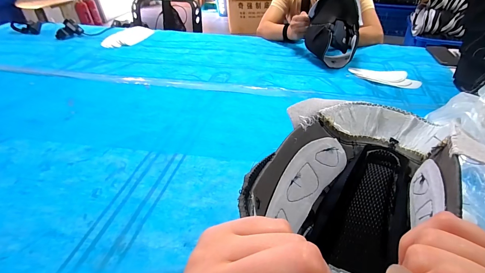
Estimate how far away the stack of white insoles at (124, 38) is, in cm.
111.3
